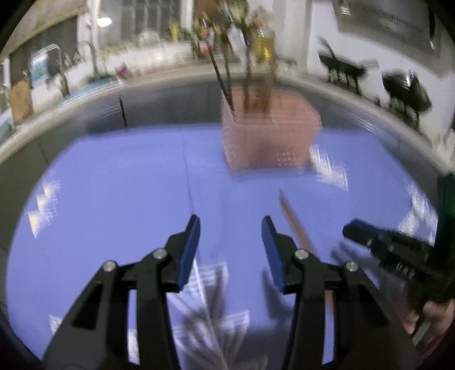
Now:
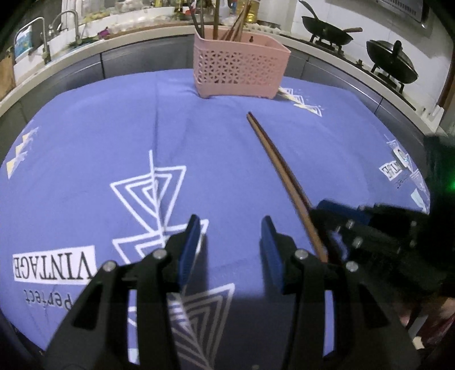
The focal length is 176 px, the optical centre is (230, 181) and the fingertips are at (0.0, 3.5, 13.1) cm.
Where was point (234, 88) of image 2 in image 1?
[264, 163]
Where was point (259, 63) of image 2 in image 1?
[289, 138]
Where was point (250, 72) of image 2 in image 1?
[279, 148]
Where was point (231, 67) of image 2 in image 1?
[262, 144]
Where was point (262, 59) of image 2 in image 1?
[291, 134]
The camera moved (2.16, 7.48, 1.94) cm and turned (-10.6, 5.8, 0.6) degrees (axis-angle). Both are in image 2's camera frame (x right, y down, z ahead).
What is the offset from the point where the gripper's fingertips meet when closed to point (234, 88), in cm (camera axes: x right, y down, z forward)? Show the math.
Same point in image 1: (264, 163)
Lens distortion: too large to triangulate
Depth: about 27.6 cm
Right of the camera: about 0.6 cm
Down from the camera: about -16.0 cm
Offset = (right, down, depth) - fingertips = (0.6, -16.0, 27.6) - (0.0, 3.5, 13.1) = (0.6, -19.5, 14.5) cm
If I closed now, would that point be between the fingertips? no
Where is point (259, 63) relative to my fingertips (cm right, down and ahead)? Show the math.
Same point in image 1: (289, 138)
Lens distortion: too large to triangulate
Depth: about 24.7 cm
Right of the camera: about 4.9 cm
Down from the camera: about -20.0 cm
Offset = (right, down, depth) - fingertips = (4.9, -20.0, 24.7) - (0.0, 3.5, 13.1) = (4.9, -23.5, 11.6) cm
If I closed now, would that point be between the fingertips? no
